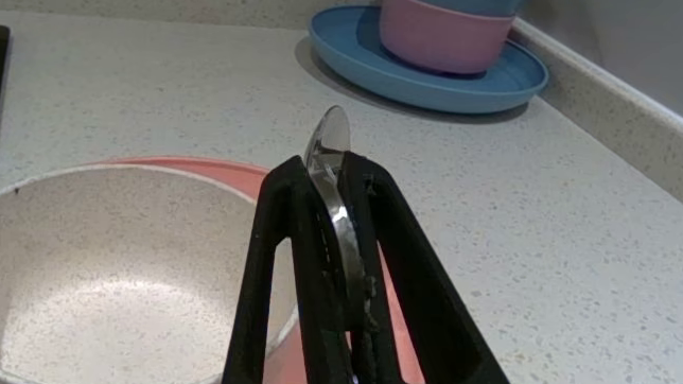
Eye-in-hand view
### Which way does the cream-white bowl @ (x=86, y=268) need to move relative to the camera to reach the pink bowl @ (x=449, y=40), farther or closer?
Farther.

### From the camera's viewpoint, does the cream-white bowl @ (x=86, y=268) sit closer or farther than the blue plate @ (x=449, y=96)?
Closer.

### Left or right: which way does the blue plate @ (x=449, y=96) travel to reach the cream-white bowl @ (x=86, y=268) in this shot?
Left.

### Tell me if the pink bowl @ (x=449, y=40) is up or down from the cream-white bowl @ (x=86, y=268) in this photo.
Up.

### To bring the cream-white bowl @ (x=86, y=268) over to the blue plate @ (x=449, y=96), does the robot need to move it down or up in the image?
Up.

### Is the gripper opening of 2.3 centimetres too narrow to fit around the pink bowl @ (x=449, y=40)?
Yes.

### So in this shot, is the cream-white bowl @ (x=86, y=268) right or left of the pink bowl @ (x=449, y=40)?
Left.

